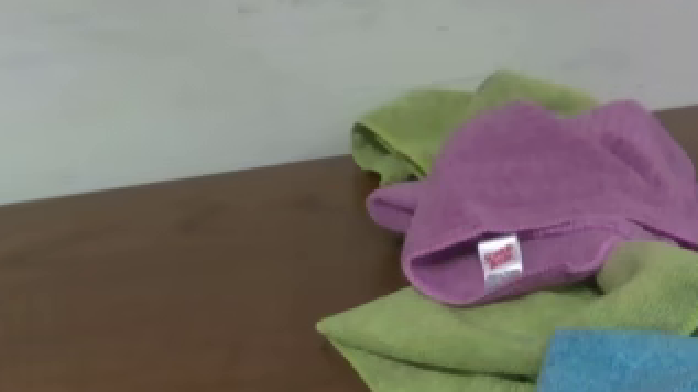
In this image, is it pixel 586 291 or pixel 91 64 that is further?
pixel 91 64

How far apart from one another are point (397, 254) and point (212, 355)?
149 mm

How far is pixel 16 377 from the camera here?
1.219 feet

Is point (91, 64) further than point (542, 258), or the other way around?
point (91, 64)

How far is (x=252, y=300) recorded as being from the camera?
435mm

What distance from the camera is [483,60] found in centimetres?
61.8

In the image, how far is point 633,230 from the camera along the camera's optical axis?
37.7 centimetres

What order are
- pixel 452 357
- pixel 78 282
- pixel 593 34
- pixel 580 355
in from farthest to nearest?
pixel 593 34 → pixel 78 282 → pixel 452 357 → pixel 580 355

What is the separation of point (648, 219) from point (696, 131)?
0.288 m

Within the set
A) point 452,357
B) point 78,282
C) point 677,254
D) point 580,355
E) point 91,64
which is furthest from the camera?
point 91,64

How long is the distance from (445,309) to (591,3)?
36.1cm

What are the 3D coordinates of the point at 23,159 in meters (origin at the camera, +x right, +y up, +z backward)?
(-0.274, 0.032, -0.572)

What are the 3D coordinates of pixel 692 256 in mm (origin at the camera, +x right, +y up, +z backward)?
(135, -25, -310)

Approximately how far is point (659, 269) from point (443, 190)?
125 millimetres

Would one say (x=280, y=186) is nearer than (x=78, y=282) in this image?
No

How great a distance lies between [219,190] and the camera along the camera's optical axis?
0.581m

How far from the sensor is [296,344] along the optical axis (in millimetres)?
394

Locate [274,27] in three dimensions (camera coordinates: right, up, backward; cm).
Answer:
(-6.1, 13.1, -57.0)

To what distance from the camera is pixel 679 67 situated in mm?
660

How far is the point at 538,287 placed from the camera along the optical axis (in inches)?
14.40

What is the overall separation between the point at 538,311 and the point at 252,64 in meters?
0.326

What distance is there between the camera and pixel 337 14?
0.576 meters

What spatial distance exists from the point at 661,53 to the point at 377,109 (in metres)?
0.239
